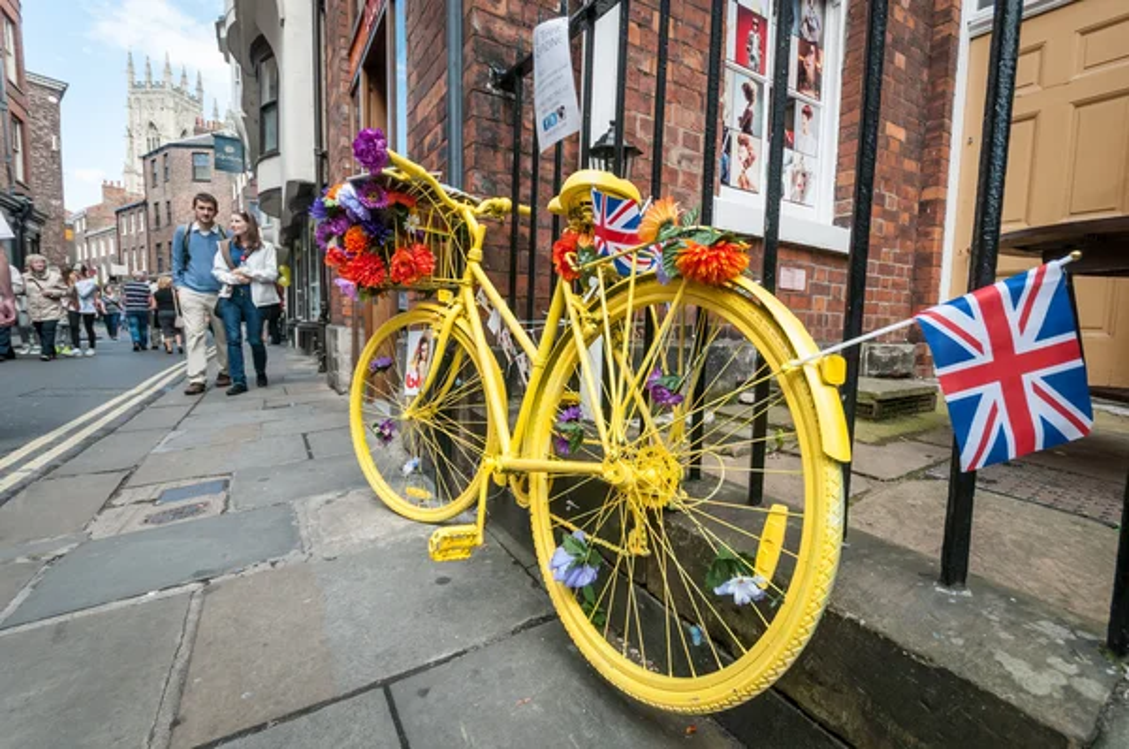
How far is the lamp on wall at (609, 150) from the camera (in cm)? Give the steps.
Opposite edges: (615, 121), (588, 156)
True span ≈ 13.7 cm
Span in pixels = √((615 − 588)² + (156 − 121)²) = 44 px
Focal length ≈ 530 px
Distance from the camera = focal length × true span ÷ span in pixels = 530 × 13.7 ÷ 44 = 165.0 cm
